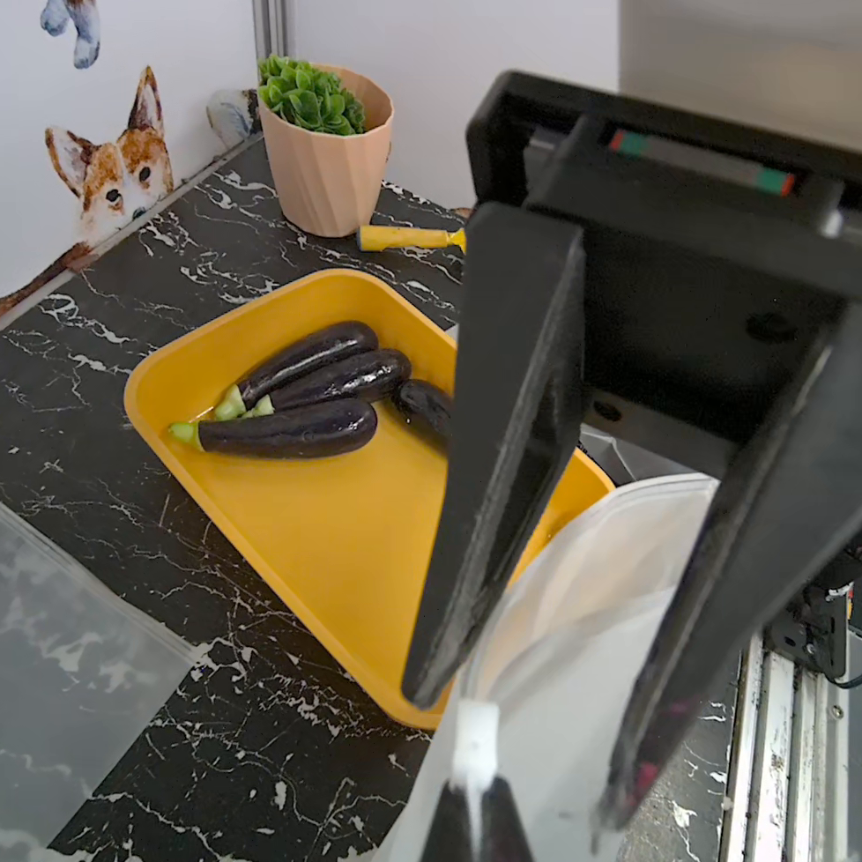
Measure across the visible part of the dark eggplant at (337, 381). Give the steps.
True span ≈ 12.4 cm
Endpoints: (268, 394), (410, 369)
Apparent span = √((410 - 268)² + (394 - 369)²) = 144 px
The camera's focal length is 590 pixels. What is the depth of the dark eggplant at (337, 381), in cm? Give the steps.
Distance = focal length · true span / apparent span = 590 · 12.4 / 144 = 50.8 cm
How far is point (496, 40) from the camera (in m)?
0.630
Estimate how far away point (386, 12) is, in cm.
65.2
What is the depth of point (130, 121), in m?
0.589
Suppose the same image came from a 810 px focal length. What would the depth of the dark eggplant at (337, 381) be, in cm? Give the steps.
Distance = focal length · true span / apparent span = 810 · 12.4 / 144 = 69.8 cm
